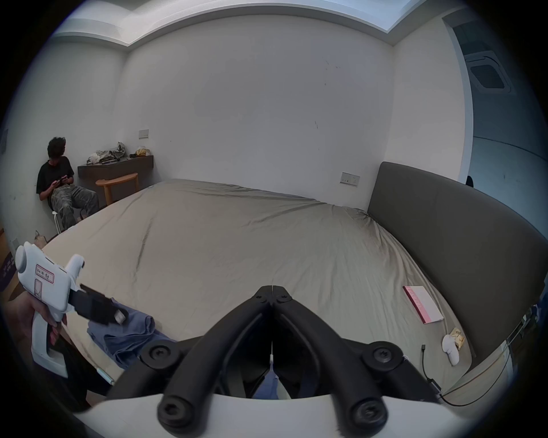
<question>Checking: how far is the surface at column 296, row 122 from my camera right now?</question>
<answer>1.166 metres from the camera.</answer>
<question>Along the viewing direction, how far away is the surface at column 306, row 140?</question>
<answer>I'd estimate 1.217 metres.</answer>
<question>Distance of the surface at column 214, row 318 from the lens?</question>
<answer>It's 0.346 metres away.</answer>
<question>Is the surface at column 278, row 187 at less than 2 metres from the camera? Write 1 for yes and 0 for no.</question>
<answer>1</answer>
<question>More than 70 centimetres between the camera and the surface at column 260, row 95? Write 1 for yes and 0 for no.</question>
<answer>1</answer>
